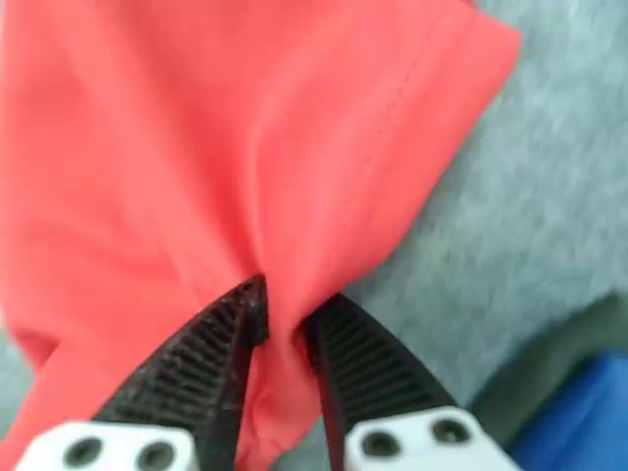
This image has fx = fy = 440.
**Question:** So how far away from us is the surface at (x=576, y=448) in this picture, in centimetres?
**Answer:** ~10.1 cm

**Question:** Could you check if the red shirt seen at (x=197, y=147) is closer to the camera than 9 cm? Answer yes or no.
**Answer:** no

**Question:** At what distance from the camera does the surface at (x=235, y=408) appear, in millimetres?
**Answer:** ~97 mm

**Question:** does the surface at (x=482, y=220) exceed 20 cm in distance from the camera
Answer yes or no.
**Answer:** no

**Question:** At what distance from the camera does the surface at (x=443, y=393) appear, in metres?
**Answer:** ~0.087 m

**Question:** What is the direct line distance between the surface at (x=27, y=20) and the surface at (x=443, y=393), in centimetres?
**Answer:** ~13.2 cm

